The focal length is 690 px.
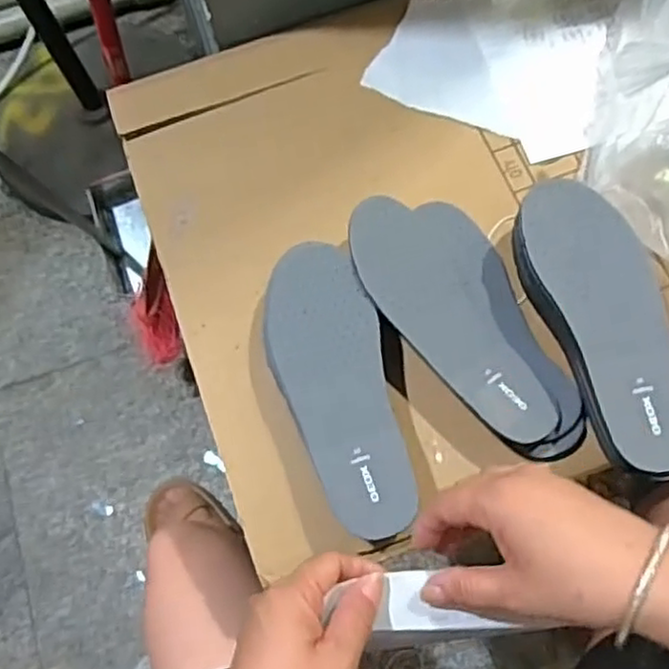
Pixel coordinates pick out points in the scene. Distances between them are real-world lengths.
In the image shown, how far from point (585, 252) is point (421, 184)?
6.02 inches

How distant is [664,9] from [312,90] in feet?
0.868

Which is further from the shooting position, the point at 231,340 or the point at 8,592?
the point at 8,592

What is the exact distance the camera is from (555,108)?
56.0 centimetres

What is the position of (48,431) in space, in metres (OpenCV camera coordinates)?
(-0.455, 0.156, 1.092)

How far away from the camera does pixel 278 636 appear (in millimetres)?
315

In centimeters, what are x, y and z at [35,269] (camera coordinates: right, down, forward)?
(-51.3, -10.8, 120.5)

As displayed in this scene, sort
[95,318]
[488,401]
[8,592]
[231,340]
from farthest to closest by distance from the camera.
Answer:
[95,318]
[8,592]
[231,340]
[488,401]

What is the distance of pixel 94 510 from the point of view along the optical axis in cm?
101.4

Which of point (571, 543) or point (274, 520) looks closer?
point (571, 543)

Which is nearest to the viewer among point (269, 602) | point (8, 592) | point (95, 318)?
point (269, 602)

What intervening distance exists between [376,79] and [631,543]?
0.419m

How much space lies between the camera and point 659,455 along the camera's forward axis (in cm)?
40.0

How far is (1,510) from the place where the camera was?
1046 mm

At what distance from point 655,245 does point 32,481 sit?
942 mm

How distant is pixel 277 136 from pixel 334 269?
0.510 ft

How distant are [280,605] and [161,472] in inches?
30.80

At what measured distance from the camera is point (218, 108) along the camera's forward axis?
575mm

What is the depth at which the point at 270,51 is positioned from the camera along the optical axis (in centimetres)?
60.2

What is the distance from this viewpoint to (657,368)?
422 mm

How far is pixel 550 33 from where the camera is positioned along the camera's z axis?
585mm

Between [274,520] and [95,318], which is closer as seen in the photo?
[274,520]

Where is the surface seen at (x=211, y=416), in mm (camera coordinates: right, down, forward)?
(-86, 58, 480)
